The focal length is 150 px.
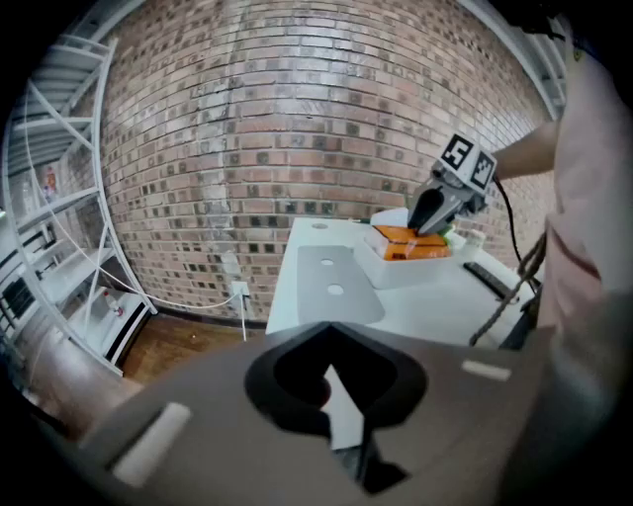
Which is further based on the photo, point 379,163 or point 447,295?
point 379,163

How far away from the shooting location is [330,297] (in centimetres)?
21.8

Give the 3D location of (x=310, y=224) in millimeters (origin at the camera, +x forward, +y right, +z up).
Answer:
(517, -30, 95)

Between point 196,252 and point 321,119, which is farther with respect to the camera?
point 196,252

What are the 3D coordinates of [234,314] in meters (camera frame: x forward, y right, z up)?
(0.847, -0.539, -0.407)

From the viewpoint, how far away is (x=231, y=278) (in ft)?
2.310

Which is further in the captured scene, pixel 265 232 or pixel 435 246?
pixel 265 232

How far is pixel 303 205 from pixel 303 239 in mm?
221

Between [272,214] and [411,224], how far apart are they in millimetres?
488

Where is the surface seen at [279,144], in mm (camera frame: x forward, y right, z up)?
(449, -137, 377)

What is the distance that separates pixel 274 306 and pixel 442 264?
32.1cm

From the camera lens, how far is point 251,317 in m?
0.865

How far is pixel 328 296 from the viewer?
219 millimetres

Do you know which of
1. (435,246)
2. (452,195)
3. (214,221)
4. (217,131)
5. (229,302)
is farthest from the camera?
(229,302)

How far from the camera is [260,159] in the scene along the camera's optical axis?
46.8 cm

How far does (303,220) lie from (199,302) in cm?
87.1

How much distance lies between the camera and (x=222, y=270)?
0.677 metres

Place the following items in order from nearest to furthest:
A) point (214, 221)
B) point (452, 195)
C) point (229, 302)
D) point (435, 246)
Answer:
point (452, 195) → point (435, 246) → point (214, 221) → point (229, 302)

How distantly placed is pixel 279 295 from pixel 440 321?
24.8 centimetres

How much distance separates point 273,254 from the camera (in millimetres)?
657

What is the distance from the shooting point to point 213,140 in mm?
407

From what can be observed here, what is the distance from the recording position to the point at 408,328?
16.8 cm

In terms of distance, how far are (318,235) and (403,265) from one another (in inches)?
10.08
